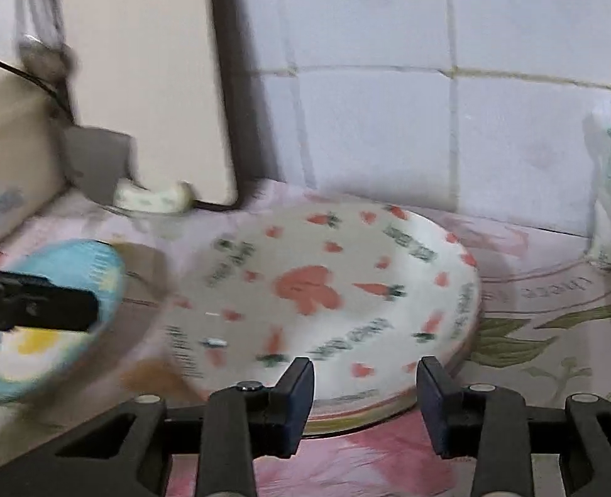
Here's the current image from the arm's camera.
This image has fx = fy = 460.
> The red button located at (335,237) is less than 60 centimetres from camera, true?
I don't see any red button in this image.
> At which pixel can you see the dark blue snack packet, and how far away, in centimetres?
No dark blue snack packet in view, so I can't say.
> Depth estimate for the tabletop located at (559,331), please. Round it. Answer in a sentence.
I'd say 28 centimetres.
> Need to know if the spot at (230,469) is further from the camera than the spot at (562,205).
no
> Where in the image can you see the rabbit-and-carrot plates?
(333,300)
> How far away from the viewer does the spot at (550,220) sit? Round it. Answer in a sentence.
The depth is 37 centimetres.
